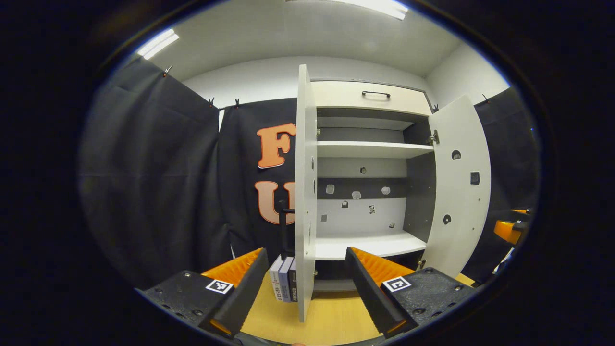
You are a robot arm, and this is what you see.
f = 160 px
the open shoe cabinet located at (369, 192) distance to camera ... 35 cm
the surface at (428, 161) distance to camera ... 25 cm
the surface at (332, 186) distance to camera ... 36 cm
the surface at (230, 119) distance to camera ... 50 cm
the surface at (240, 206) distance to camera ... 49 cm
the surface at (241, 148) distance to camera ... 49 cm
